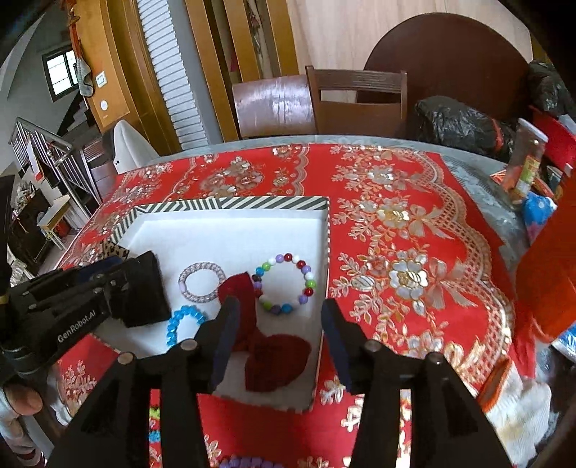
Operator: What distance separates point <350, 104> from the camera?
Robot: about 26.2 inches
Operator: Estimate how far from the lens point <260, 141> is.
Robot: about 20.1 inches
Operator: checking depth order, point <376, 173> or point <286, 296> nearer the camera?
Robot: point <286, 296>
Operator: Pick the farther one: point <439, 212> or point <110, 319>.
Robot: point <439, 212>
